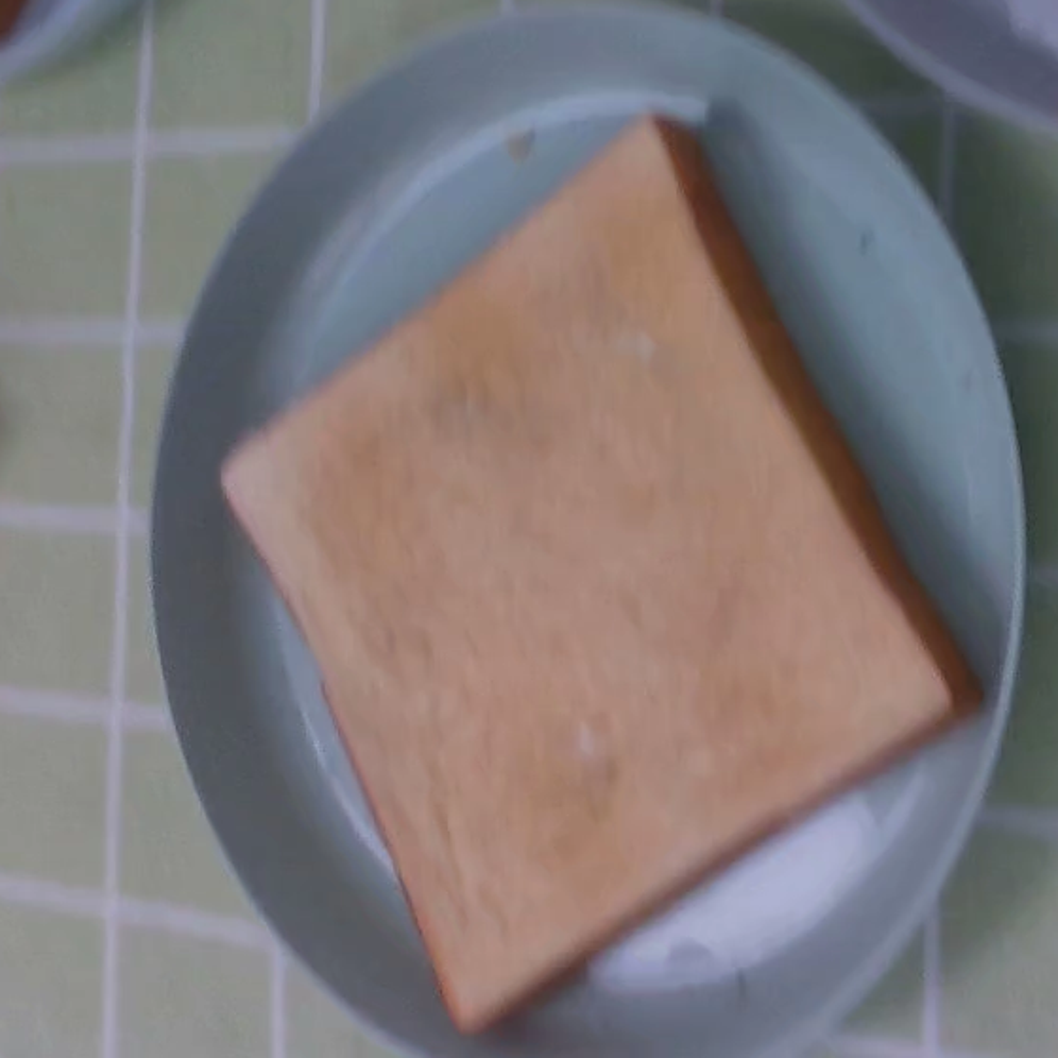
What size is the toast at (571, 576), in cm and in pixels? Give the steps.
Physical size ≈ 12.1 cm
Endpoints: (429, 304), (722, 865)
Size in pixels = √((722 - 429)² + (865 - 304)²) = 633 px
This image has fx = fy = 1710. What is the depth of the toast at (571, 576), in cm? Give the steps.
Distance from the camera = focal length × physical size / size in pixels = 1710 × 12.1 / 633 = 32.7 cm
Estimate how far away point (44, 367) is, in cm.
41.3
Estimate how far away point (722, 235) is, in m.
0.320
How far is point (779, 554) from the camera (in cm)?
30.1
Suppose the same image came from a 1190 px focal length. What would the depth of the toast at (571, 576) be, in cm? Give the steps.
Distance from the camera = focal length × physical size / size in pixels = 1190 × 12.1 / 633 = 22.7 cm
